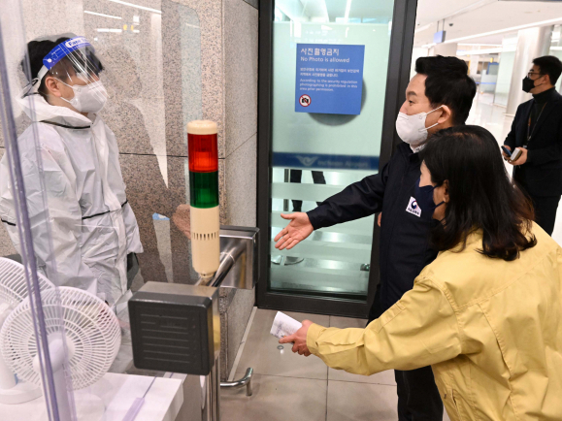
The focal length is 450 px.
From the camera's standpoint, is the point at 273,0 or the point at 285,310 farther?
the point at 285,310

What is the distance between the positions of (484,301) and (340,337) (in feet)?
1.29

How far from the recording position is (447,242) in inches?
45.6

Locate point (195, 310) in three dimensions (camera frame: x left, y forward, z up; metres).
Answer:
(0.11, 0.60, -0.13)

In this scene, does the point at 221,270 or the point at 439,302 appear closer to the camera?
the point at 221,270

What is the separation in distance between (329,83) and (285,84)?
0.26 meters

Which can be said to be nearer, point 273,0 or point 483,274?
point 483,274

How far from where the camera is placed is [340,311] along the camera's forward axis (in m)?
3.05

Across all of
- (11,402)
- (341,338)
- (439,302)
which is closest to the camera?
(11,402)

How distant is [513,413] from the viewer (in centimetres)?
110

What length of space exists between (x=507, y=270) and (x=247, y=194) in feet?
5.48

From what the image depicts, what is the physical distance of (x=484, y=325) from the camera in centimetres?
104

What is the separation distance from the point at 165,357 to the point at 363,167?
235cm

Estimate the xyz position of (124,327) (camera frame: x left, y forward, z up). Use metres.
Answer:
(0.23, 0.67, -0.17)

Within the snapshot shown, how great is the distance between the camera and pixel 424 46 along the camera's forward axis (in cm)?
1987

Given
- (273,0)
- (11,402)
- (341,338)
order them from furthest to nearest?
1. (273,0)
2. (341,338)
3. (11,402)

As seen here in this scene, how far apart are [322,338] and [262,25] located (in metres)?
1.94

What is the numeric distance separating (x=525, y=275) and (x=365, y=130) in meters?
1.79

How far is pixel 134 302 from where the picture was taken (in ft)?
2.00

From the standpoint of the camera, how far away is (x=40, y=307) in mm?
530

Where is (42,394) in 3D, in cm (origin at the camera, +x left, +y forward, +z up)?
(38, 71, -29)

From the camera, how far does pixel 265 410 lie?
2.17 meters

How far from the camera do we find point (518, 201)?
1227mm
